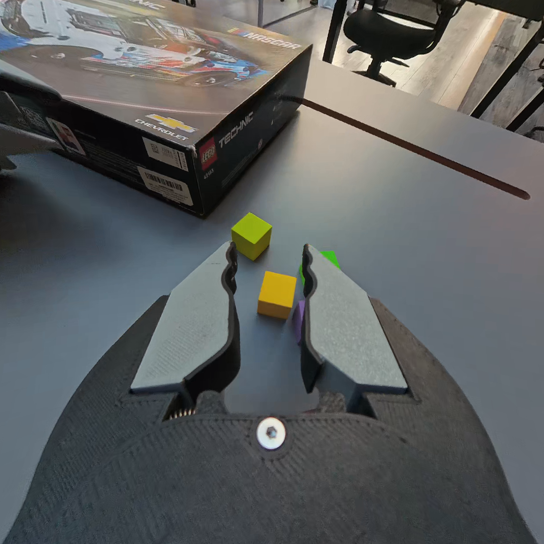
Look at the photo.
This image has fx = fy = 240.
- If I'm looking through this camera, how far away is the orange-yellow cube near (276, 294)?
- about 17.3 cm
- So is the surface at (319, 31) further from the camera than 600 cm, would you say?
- nope
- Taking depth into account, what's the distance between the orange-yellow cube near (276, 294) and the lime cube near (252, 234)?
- about 5.6 cm
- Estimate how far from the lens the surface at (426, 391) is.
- about 6.3 cm
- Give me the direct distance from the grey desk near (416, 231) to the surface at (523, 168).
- about 24.0 cm
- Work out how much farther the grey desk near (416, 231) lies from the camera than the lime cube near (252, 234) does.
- about 5.8 cm
